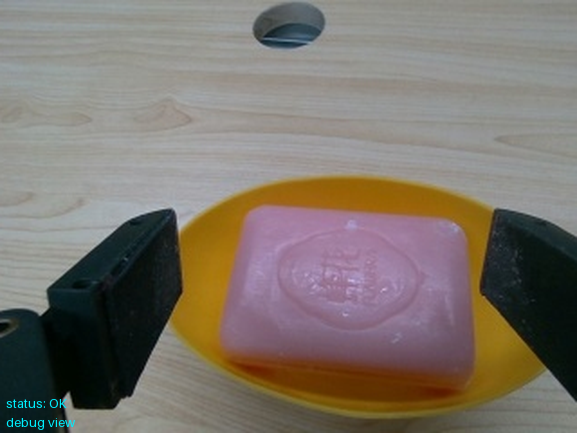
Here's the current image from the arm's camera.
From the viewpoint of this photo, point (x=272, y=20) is 0.280 m away.
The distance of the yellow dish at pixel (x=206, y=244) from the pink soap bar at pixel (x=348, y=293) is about 0.054 m.
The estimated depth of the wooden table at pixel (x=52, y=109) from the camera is 0.258 m.
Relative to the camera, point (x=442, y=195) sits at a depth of 0.132 m.
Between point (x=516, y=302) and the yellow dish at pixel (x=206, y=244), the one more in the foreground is point (x=516, y=302).
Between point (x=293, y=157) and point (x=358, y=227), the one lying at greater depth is point (x=293, y=157).
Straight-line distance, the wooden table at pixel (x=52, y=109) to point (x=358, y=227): 0.230 m.
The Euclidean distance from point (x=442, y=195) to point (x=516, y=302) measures 0.053 m.
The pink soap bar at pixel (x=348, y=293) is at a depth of 0.120 m.
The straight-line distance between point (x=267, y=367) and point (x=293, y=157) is 0.124 m.
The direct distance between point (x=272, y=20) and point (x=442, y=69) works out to 0.125 m.
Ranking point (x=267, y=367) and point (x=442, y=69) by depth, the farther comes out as point (x=442, y=69).
